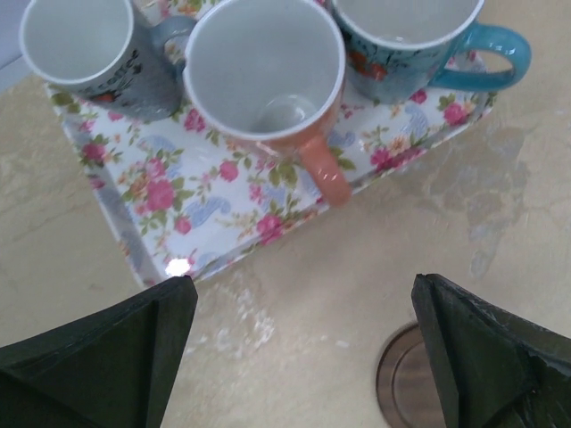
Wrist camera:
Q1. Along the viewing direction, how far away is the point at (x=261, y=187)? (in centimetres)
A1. 29.2 centimetres

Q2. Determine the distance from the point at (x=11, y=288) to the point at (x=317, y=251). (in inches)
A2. 9.6 inches

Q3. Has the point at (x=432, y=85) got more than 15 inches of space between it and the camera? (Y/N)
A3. N

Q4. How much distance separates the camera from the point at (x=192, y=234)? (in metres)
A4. 0.298 metres

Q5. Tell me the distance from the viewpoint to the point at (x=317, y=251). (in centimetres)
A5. 28.3 centimetres

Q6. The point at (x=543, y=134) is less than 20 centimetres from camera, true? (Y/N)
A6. N

